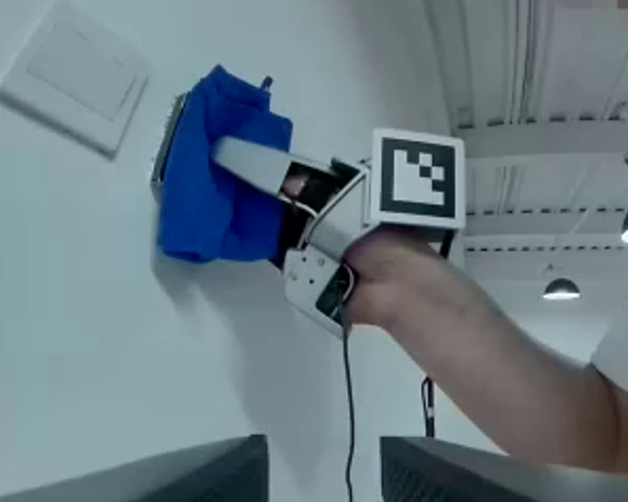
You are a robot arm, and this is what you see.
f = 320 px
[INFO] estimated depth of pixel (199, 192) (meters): 0.235
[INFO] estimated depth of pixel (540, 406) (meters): 0.185
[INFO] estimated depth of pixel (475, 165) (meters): 2.926
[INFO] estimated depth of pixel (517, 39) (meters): 1.811
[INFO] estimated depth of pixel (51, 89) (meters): 0.156
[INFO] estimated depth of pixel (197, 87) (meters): 0.231
